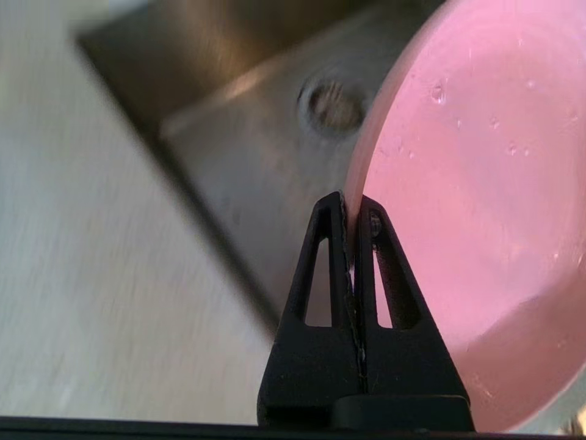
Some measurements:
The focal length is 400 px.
How far do you reckon point x=308, y=390 is from point x=249, y=83? (in cm) -> 57.3
What is the depth value of point x=82, y=177? (in cm) -> 32.1
what depth is point x=249, y=83 at
(in cm) -> 59.1
Work out how far point x=553, y=219 is from point x=552, y=58. (in cm) -> 7.9
Is point x=308, y=390 nearer than 3.8 cm to the camera or not? Answer yes or no. -> No.
Of point x=553, y=219 and point x=552, y=58, which lies nearer to the camera? -> point x=552, y=58
Is the distance from the camera to point x=518, y=91 smaller than the distance from the camera to point x=188, y=264? Answer yes or no. -> Yes.
